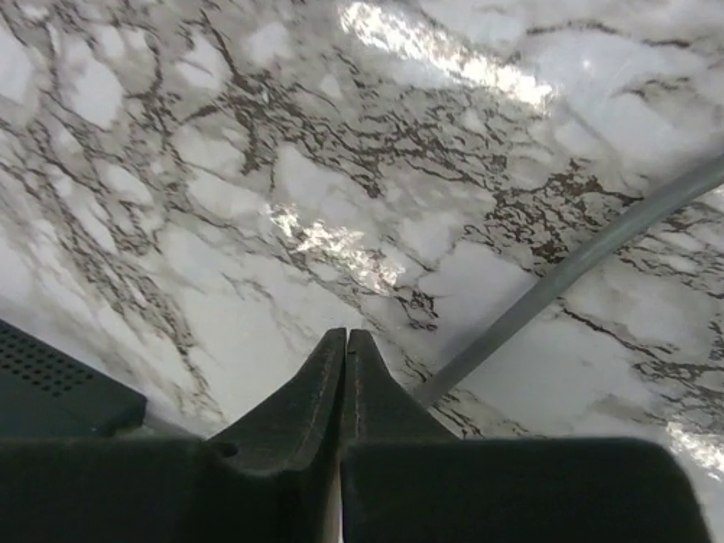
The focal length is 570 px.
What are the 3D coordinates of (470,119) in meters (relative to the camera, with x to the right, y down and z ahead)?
(0.028, -0.040, 0.146)

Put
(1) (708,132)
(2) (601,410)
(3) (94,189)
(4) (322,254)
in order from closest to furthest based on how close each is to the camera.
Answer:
(1) (708,132) < (2) (601,410) < (4) (322,254) < (3) (94,189)

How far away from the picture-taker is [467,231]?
154 mm

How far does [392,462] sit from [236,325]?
165 mm

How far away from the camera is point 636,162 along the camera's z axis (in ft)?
0.441

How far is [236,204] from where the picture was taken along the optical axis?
18.0cm

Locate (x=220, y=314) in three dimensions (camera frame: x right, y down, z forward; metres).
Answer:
(-0.048, 0.014, 0.193)

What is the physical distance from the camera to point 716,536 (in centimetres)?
14.9

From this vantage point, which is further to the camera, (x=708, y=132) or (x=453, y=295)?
(x=453, y=295)

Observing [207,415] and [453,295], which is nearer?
[453,295]

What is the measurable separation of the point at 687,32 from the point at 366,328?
0.112 meters

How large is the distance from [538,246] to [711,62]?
57 millimetres

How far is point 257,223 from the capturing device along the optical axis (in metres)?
0.178

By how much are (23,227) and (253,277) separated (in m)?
0.103

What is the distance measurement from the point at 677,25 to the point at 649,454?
0.125 m

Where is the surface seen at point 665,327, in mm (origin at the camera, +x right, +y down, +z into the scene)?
(76, 14, 141)

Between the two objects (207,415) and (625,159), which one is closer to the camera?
(625,159)

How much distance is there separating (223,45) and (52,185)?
0.294 ft

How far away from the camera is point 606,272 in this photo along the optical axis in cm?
14.3

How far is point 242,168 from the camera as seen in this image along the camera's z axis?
0.176 m

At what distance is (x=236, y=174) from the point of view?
0.177m

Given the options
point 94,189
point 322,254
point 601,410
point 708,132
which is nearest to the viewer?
point 708,132

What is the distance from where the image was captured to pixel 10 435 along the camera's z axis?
0.611ft
